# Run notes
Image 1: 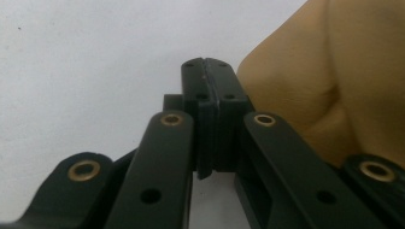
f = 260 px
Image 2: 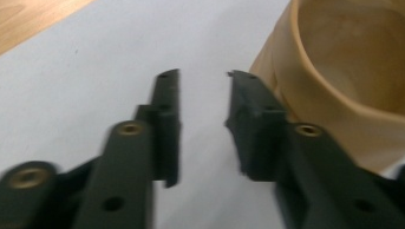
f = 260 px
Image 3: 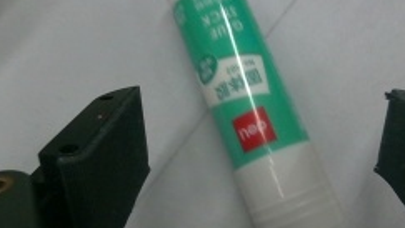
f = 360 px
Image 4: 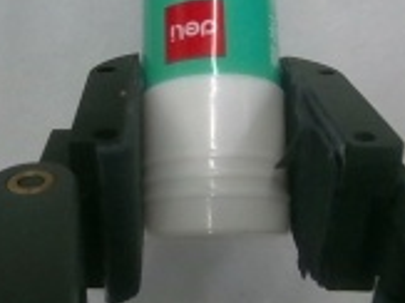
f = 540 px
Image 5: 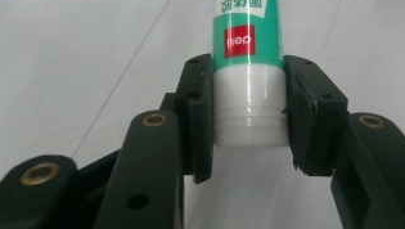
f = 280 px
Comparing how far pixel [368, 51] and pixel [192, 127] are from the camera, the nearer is pixel [192, 127].
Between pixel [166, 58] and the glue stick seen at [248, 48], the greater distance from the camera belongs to pixel [166, 58].
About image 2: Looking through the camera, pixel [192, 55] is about 17.5 cm away.
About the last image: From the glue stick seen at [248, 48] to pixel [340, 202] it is 5.0 cm.
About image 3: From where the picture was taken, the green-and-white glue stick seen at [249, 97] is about 10.4 cm away.
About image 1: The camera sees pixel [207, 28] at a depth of 13.7 cm.
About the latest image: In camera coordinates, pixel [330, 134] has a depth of 7.1 cm.
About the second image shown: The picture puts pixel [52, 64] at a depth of 16.7 cm.
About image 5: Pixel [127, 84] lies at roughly 14.7 cm from the camera.
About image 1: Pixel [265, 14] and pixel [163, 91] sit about 7.2 cm from each other.
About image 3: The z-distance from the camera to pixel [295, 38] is 13.3 cm.
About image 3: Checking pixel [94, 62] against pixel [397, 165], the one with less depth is pixel [397, 165].
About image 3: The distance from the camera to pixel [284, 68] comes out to 13.0 cm.
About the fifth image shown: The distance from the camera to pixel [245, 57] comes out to 7.9 cm.
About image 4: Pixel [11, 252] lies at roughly 5.9 cm from the camera.
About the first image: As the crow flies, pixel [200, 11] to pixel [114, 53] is 5.1 cm.
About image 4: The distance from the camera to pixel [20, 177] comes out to 7.1 cm.
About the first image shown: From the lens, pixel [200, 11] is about 14.0 cm away.
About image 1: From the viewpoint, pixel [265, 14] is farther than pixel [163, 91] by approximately 2.0 cm.
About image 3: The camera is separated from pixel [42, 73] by 13.7 cm.
